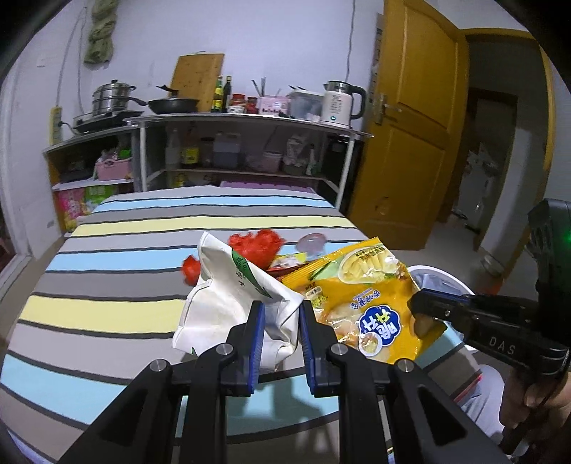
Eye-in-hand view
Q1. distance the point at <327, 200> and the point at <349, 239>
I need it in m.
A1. about 0.986 meters

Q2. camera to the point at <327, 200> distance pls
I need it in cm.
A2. about 132.6 centimeters

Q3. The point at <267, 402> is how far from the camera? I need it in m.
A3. about 0.143 meters

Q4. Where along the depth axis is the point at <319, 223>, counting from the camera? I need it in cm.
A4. about 43.0 centimeters

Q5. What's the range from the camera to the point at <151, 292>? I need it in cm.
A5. about 21.9 centimeters

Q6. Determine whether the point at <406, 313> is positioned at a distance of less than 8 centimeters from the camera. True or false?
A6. false

